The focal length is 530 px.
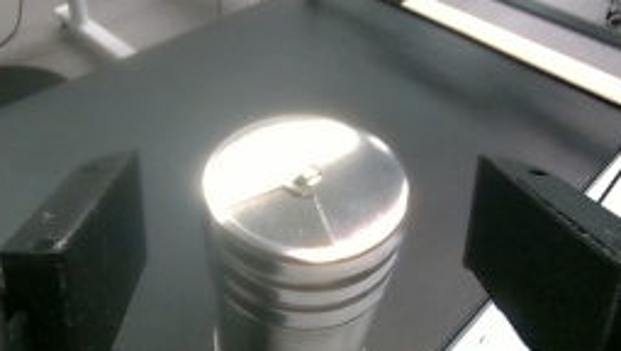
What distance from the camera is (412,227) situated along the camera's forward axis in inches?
7.91

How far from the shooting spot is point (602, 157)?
0.24 m

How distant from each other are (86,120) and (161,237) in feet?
0.25

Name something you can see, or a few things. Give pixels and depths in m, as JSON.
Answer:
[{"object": "canister", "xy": [303, 269], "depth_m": 0.090}]

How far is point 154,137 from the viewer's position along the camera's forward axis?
0.729ft

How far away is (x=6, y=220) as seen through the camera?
0.599 ft

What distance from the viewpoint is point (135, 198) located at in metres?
0.10

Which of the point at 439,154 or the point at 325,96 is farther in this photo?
the point at 325,96

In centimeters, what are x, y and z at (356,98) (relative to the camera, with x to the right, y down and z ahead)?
(2.1, -3.6, 25.5)

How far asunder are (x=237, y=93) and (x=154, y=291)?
111mm

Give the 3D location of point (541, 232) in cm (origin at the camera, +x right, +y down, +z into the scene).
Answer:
(3.5, 0.9, 8.5)

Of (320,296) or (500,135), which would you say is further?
(500,135)

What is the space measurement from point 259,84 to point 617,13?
7.222 ft

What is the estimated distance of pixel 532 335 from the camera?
8.9 centimetres

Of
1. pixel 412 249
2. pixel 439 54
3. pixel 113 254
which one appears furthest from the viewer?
pixel 439 54

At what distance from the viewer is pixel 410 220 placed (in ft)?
0.67

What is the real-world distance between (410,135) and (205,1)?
189.2cm

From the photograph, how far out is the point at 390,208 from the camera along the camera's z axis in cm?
9.8
